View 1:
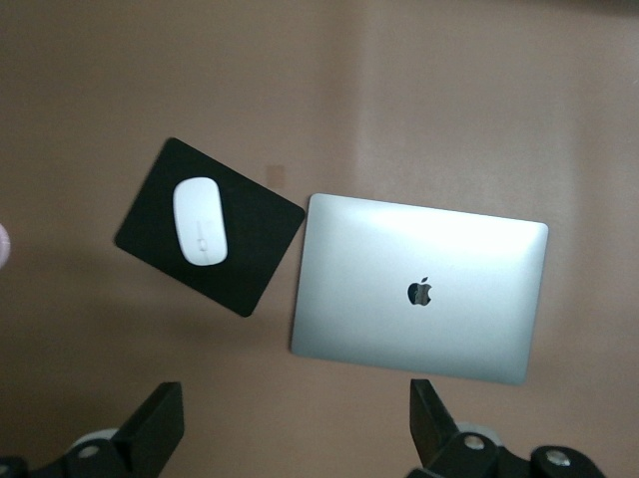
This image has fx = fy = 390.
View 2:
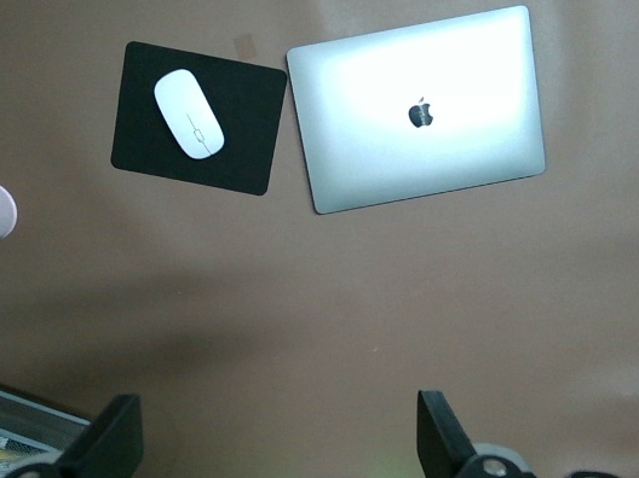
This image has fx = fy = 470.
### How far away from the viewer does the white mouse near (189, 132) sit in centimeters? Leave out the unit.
57.4

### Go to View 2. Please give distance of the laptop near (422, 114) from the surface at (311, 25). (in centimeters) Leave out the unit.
17.8

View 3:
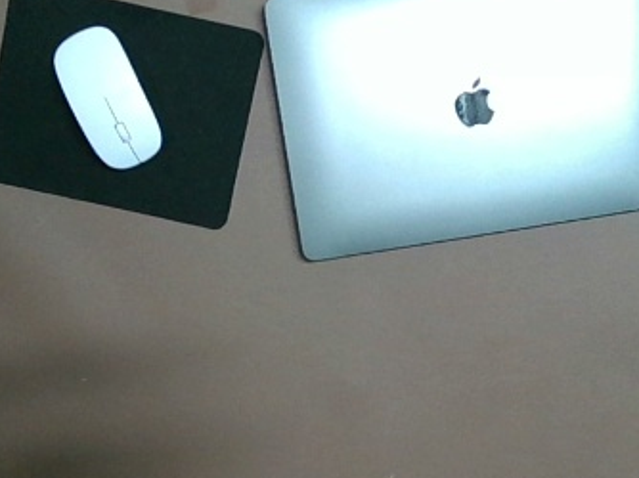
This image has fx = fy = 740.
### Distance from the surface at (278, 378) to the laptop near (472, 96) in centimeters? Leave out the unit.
27.9

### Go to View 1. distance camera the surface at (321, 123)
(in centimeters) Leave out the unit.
49.2

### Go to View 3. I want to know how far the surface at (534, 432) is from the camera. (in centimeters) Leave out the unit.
64.3

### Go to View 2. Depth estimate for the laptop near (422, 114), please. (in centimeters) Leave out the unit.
59.1

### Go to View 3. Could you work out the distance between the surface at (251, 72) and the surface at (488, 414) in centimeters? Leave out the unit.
35.0

